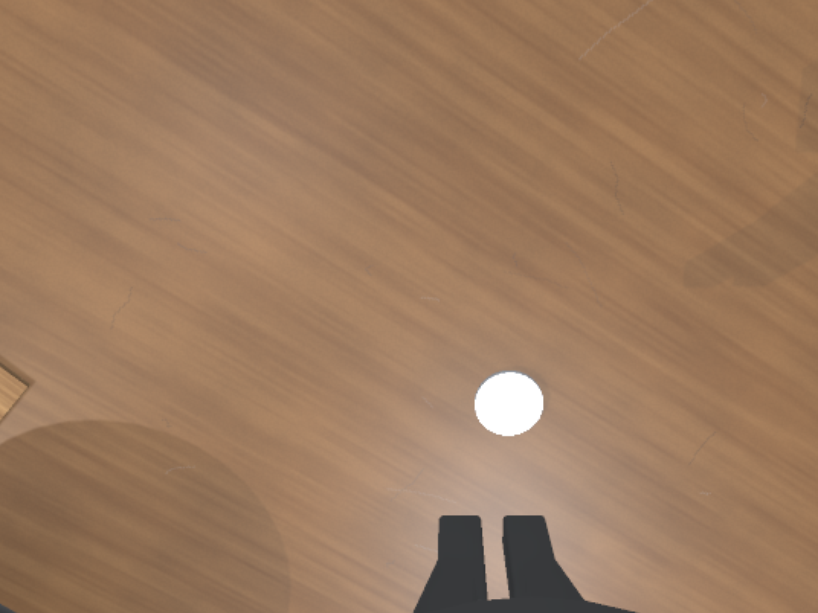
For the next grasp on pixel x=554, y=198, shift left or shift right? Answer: right
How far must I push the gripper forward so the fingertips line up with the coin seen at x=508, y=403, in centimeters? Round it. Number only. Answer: 6
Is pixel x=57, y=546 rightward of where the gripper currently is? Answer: nope
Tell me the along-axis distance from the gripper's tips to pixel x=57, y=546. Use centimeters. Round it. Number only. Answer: 6
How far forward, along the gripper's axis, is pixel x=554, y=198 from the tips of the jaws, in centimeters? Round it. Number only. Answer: 6
